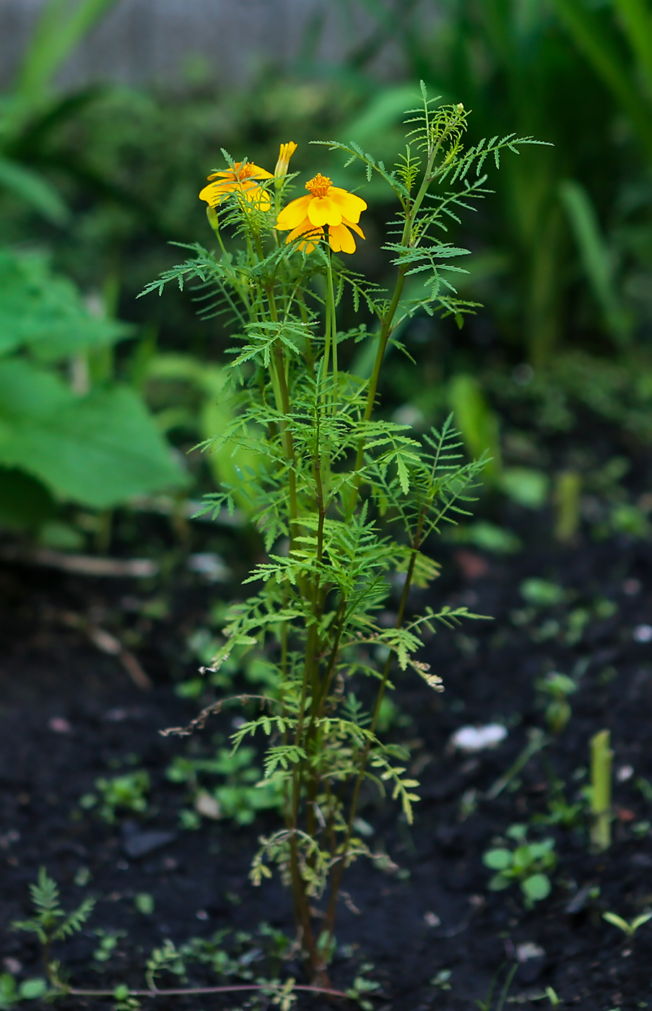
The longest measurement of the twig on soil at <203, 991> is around 109 mm.
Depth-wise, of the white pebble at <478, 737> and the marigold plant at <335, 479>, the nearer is the marigold plant.
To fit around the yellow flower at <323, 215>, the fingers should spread 28 mm.
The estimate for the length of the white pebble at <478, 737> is 29 mm.
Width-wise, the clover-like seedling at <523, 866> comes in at 32 mm.
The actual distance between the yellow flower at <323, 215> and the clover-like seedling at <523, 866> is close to 296 mm.
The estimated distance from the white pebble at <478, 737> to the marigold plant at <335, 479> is 241 mm.
